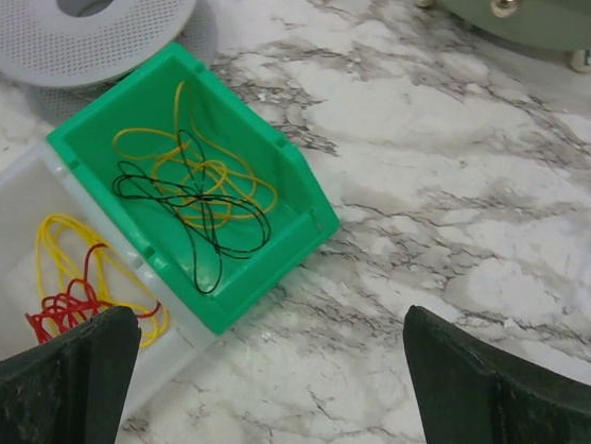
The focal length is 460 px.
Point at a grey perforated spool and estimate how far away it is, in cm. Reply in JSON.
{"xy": [55, 103], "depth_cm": 43.4}
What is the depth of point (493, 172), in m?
0.374
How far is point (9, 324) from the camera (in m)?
0.345
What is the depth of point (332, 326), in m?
0.343
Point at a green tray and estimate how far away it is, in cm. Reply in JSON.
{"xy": [134, 105], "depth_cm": 34.3}
